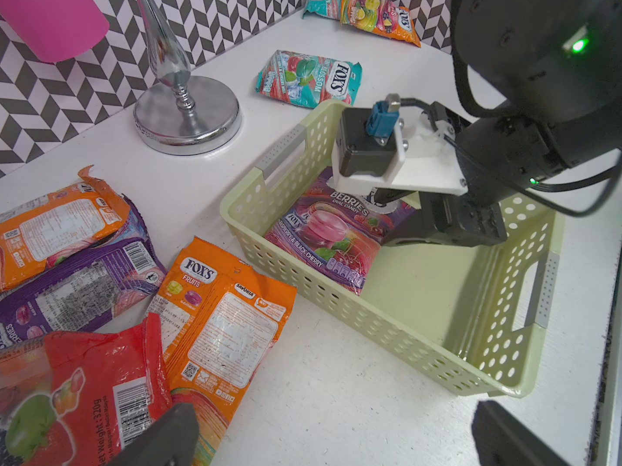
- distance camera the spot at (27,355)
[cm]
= 22.9
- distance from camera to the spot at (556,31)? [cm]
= 10.9
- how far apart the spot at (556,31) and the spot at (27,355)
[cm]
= 36.8
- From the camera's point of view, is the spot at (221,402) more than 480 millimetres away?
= no
